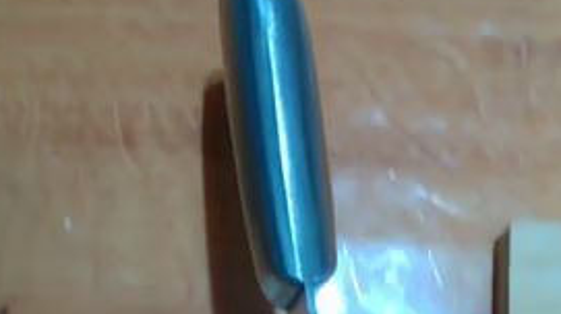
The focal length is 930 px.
Pixel 77,133 appears at a camera distance of 34.7 cm.
The actual distance between pixel 452,42 and pixel 77,133 is close to 14.1 cm.
The camera sees pixel 386,290 at a depth of 33.2 cm.
